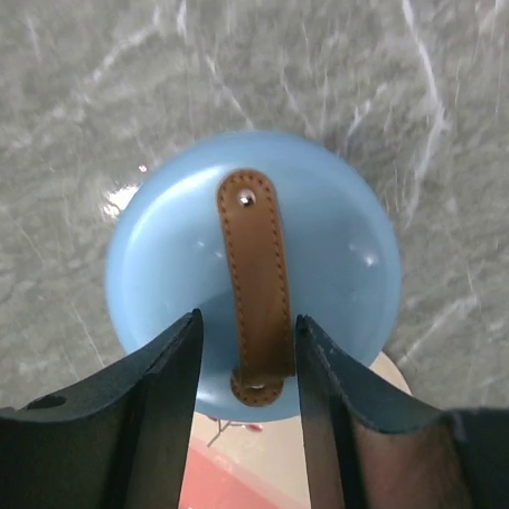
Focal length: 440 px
> Need depth of the blue lid @ 167,267 from the camera. In metres, please. Digits only.
0.149
> How far must the jaws travel forward to reach the level of the brown stitched leather strap @ 246,192? In metres, please. Digits only.
0.027
> What side-to-side motion aligns the claw with the blue lid @ 167,267? In metres, please.
left 0.028
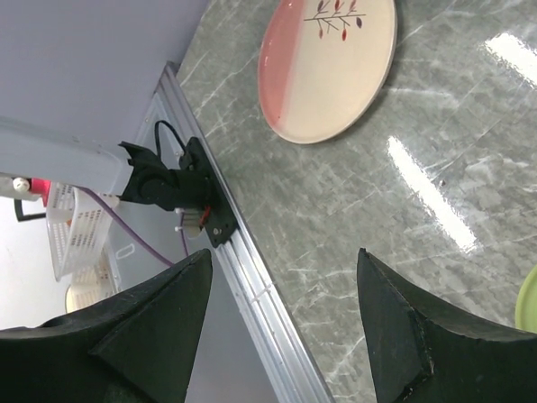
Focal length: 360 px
> Need depth of the pink-and-cream plate @ 327,50 from the camera. In metres, please. Digits only.
0.411
> What side-to-side motion aligns the claw with the pink-and-cream plate @ 327,50? In metres, please.
right 0.041
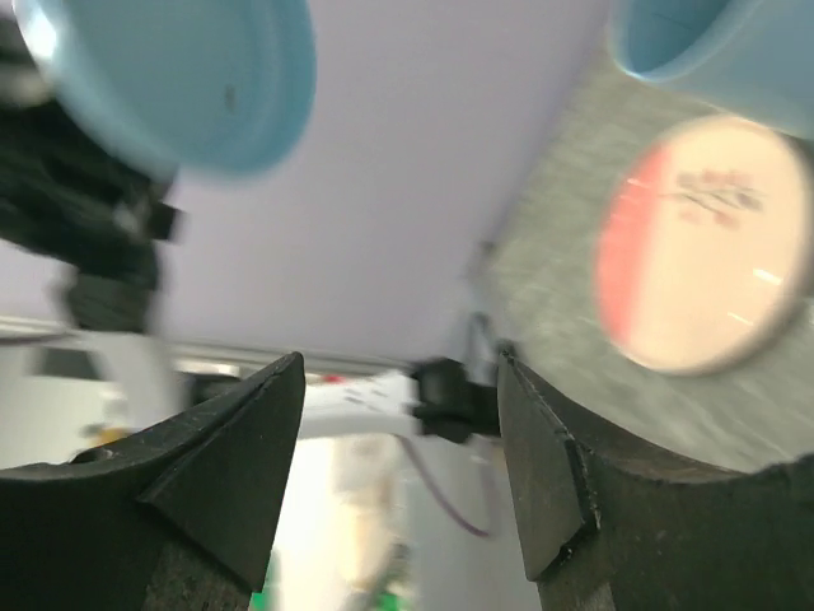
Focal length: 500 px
> Need depth of the blue lid @ 193,83 from the camera. In metres, please. Digits only.
0.189
> What side-to-side motion aligns the claw with the tall blue cup @ 739,56? In metres, please.
right 0.157
